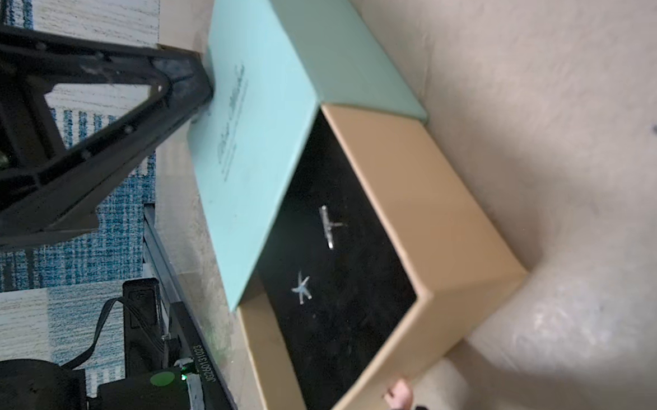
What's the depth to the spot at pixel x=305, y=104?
Roughly 9.4 centimeters.
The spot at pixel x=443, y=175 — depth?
Roughly 9.0 centimeters.
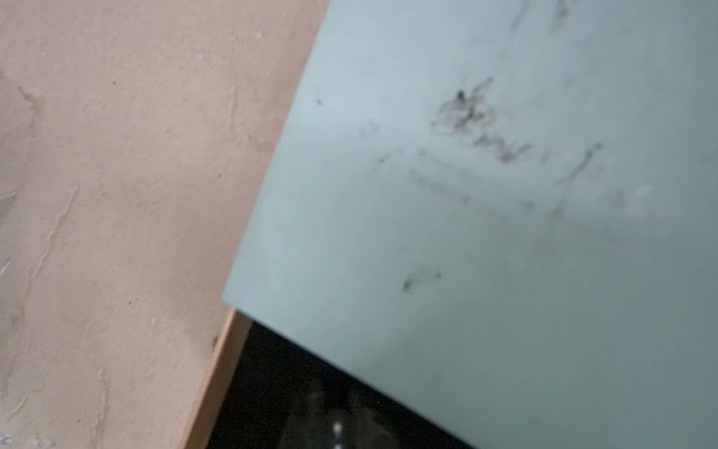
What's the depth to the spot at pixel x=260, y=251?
Roughly 8.5 centimeters.
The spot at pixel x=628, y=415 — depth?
Roughly 7.6 centimeters.
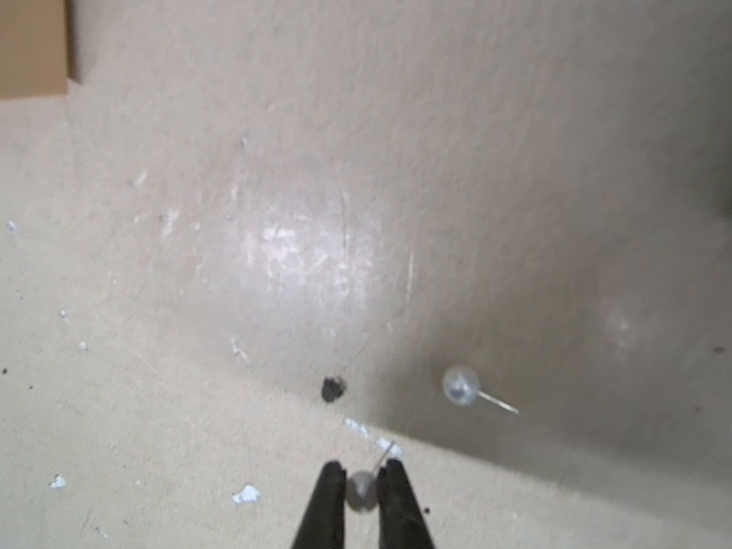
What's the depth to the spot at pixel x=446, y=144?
Roughly 8.1 centimeters.
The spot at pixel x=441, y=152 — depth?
Roughly 8.2 centimeters.
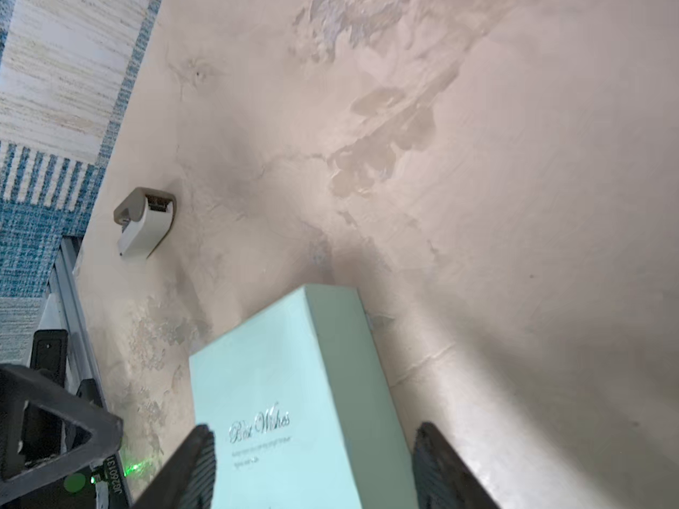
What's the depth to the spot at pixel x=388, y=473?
Roughly 13.8 centimeters.
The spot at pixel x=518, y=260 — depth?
Roughly 13.1 centimeters.
